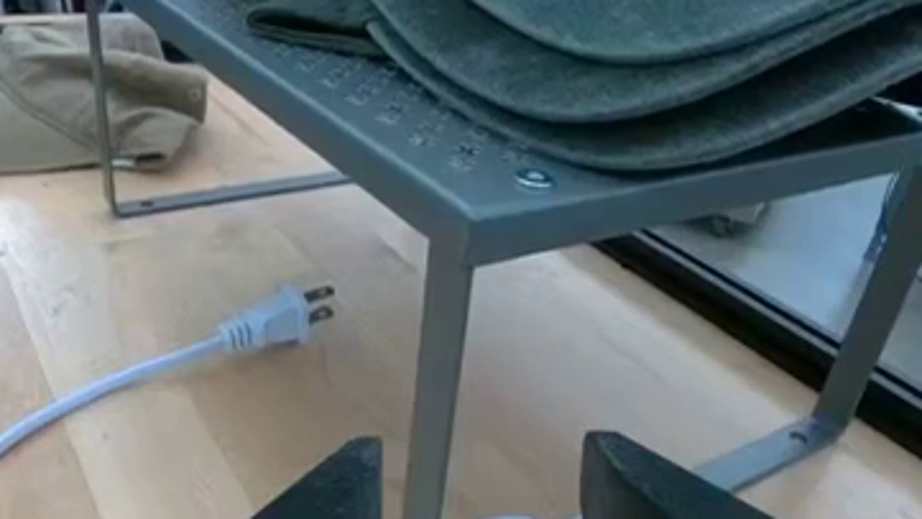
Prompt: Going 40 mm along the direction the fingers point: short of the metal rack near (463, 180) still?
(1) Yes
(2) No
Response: (1) Yes

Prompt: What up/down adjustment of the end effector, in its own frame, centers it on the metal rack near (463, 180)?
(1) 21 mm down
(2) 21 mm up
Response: (2) 21 mm up

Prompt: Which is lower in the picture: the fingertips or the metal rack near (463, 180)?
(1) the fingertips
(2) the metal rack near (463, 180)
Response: (1) the fingertips

